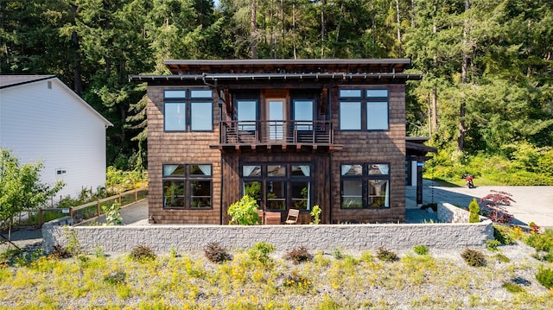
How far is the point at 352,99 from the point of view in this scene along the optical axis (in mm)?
12531

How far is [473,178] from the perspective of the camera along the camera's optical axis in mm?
24109

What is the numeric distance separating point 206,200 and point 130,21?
2496 centimetres

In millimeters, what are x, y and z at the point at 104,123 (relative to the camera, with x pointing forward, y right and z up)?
(22234, -13473, 2499)

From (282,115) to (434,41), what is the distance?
2221cm

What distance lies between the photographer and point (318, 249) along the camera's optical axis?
10.1 meters

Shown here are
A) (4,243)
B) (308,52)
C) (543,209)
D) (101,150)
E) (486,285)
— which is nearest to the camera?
(486,285)

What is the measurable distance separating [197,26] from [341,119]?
23.0 m

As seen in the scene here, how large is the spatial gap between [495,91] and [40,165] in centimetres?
3164

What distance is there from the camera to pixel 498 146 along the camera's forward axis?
27.5 meters

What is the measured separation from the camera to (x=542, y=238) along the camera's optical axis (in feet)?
33.7

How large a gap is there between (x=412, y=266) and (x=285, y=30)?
94.4 ft

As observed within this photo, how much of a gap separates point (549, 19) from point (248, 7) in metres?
27.8

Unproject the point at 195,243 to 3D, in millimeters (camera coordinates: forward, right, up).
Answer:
(10070, -2860, -3120)

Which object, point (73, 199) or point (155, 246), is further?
point (73, 199)

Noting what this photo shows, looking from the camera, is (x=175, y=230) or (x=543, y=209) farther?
(x=543, y=209)

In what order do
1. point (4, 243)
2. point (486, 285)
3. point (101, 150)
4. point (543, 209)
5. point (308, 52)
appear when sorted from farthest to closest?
point (308, 52), point (101, 150), point (543, 209), point (4, 243), point (486, 285)

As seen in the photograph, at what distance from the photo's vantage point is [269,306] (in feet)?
26.2

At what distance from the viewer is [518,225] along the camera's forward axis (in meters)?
11.6

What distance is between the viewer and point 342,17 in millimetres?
31094

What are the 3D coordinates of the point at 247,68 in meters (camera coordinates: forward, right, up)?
(13.70, -1.39, 4.16)

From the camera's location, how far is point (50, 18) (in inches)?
1113

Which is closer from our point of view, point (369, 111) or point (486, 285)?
point (486, 285)
